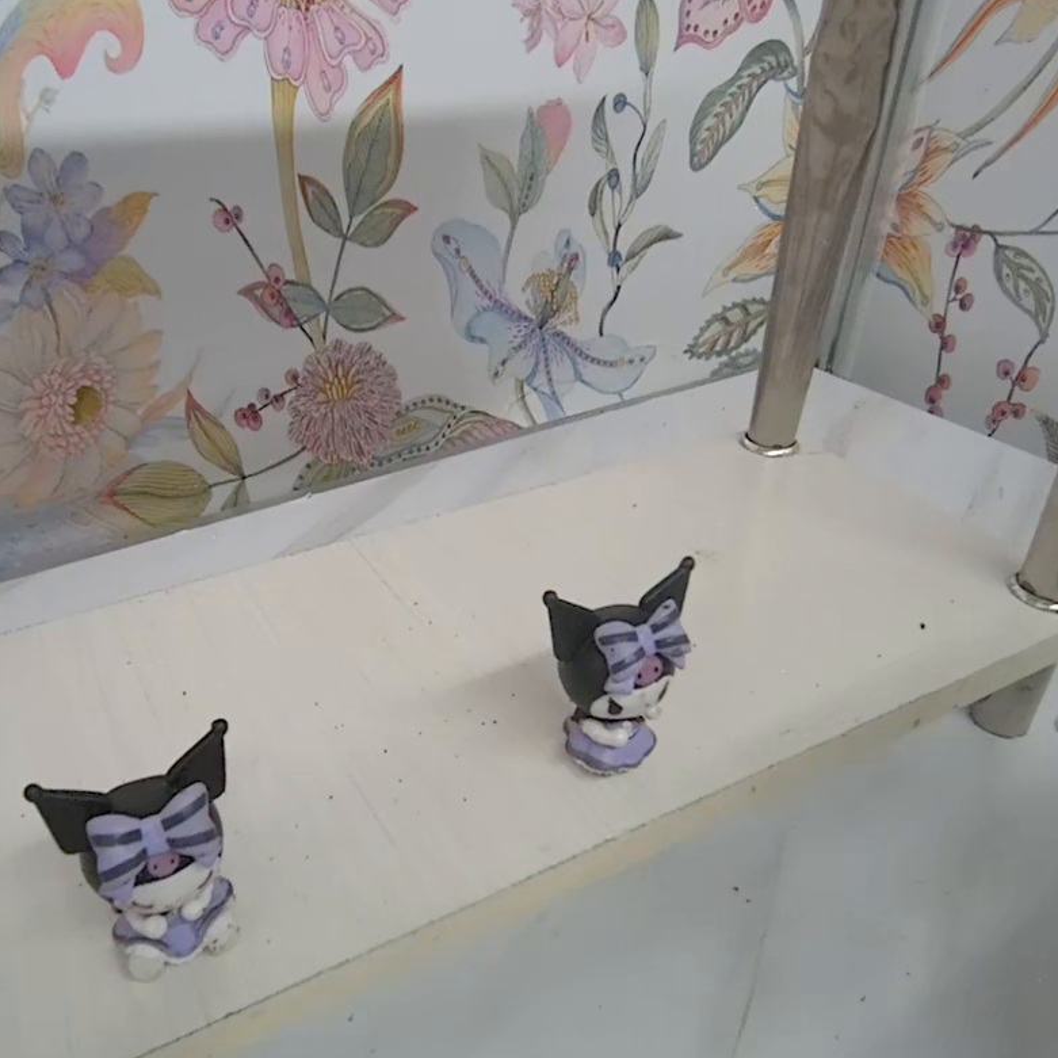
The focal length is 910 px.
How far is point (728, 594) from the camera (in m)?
0.391
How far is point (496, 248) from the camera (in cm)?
66.3
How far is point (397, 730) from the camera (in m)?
0.325
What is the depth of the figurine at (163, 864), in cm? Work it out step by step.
Real size ≈ 5.0 cm
Edge pixels: (133, 780), (195, 955)
Apparent size = sqrt((195 - 133)^2 + (955 - 780)^2) = 186 px
Distance = focal length * real size / apparent size = 910 * 5.0 / 186 = 24.5 cm
